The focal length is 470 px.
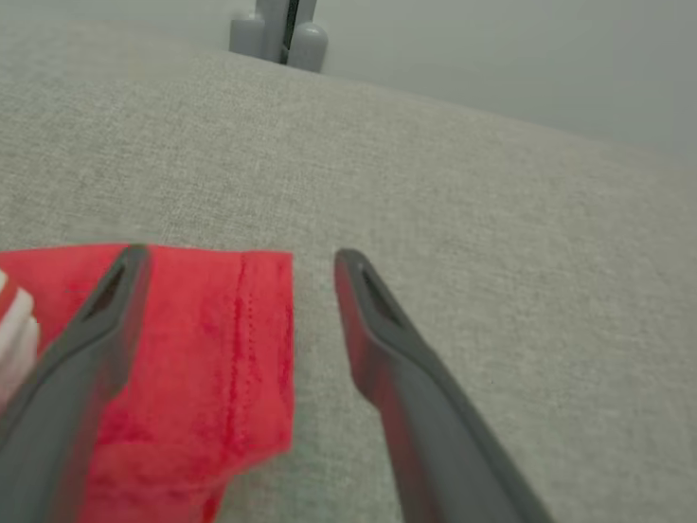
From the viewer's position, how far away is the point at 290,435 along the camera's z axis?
0.12 m

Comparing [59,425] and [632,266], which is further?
[632,266]

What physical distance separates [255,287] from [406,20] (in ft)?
1.40

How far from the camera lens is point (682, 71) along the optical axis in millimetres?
487

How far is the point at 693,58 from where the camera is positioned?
474mm

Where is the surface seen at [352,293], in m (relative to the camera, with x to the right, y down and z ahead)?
(0.000, 0.006, 0.093)

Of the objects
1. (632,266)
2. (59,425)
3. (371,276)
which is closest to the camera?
(59,425)

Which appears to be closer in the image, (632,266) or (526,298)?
(526,298)

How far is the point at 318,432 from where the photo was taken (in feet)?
0.42

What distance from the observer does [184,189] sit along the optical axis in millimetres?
163

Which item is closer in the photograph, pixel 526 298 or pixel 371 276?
pixel 371 276

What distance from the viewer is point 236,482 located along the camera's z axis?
11.4 centimetres

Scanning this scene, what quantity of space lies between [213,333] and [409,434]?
7.1 centimetres

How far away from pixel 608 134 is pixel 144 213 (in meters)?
0.54

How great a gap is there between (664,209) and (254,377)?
0.21 m

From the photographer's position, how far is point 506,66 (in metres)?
0.50

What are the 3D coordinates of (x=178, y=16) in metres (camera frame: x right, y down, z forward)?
(-0.187, -0.275, 0.476)

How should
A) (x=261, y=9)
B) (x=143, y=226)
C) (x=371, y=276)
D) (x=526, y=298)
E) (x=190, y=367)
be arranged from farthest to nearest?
(x=261, y=9) > (x=526, y=298) > (x=143, y=226) > (x=190, y=367) > (x=371, y=276)

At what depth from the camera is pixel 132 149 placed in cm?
16.9

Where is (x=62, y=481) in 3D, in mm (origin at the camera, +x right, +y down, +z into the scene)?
(-37, 30, 56)

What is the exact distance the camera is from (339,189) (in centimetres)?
18.8

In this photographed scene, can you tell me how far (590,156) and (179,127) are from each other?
0.21m

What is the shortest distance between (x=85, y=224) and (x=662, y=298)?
215 mm
